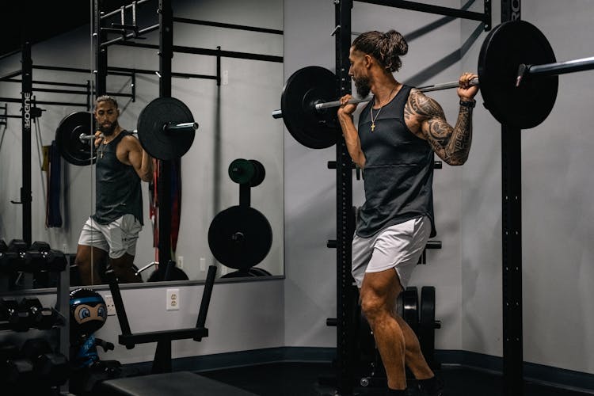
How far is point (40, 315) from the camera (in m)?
3.416
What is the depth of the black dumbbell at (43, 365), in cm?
331.4
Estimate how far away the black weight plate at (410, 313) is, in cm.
388.9
